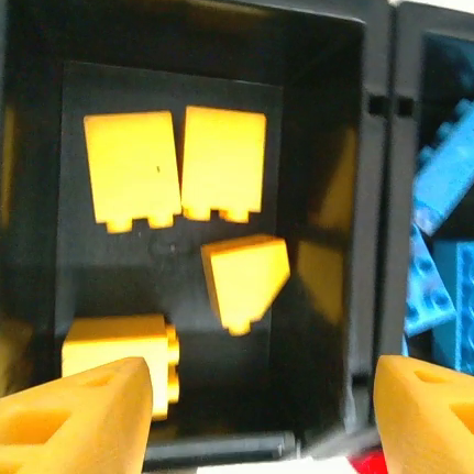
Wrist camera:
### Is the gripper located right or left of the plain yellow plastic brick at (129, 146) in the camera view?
right

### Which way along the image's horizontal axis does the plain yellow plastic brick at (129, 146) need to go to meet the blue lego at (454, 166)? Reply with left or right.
right

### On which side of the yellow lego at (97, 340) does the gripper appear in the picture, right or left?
right

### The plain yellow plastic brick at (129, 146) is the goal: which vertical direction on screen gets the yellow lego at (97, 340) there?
up

